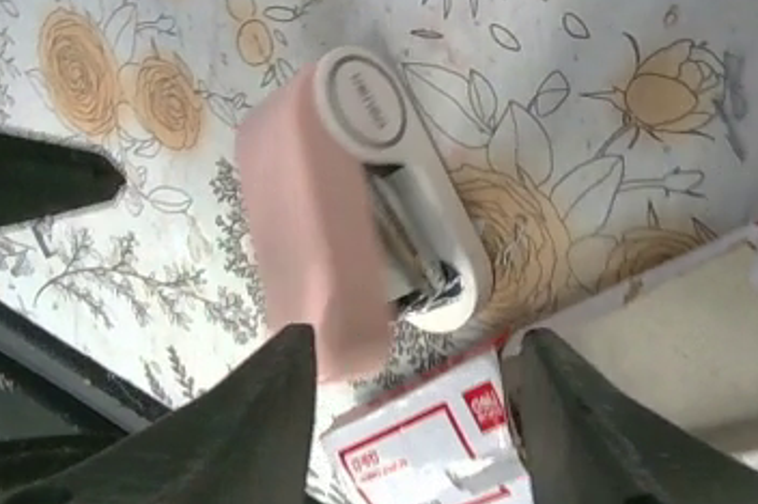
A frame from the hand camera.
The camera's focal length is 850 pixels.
Could you tell me whether the small pink stapler at (362, 235) would fit into a gap 0.019 meters wide? Reply YES or NO. NO.
depth from camera for the small pink stapler at (362, 235)
(in metres) Close to 0.167 meters.
